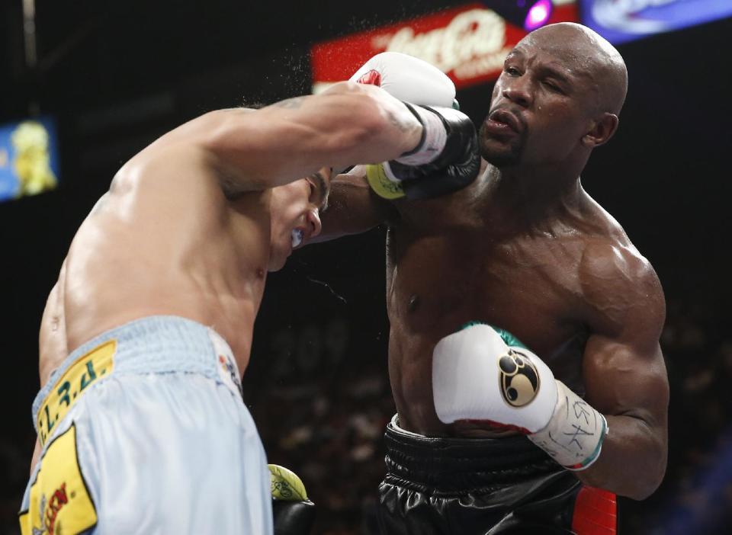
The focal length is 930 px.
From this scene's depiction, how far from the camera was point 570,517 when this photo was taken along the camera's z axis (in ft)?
7.88

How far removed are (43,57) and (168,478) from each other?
6658 mm

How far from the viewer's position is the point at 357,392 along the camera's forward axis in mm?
5941

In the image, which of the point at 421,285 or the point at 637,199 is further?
the point at 637,199

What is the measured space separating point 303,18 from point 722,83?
98.8 inches

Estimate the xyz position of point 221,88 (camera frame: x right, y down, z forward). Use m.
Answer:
(-0.98, -1.21, 6.33)

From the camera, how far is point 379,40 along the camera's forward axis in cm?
519

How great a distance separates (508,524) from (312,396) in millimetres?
3883

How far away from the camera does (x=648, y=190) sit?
16.1ft

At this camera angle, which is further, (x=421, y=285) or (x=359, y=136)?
(x=421, y=285)

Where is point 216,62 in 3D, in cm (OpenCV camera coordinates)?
(-103, -141, 644)

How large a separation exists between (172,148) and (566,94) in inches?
44.9

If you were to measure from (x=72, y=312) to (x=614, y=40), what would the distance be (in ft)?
12.3

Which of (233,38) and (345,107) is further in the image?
(233,38)

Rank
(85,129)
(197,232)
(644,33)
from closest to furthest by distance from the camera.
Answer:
(197,232) < (644,33) < (85,129)

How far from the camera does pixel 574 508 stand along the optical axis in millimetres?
2414

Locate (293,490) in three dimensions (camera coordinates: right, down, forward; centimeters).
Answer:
(-17, 52, 220)

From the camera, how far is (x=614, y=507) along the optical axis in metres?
2.46

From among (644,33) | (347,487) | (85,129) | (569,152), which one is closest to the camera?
(569,152)

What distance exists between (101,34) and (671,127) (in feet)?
14.4

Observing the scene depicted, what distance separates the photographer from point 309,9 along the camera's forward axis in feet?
18.6

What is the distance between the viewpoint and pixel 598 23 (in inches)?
185

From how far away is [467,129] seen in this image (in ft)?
7.11
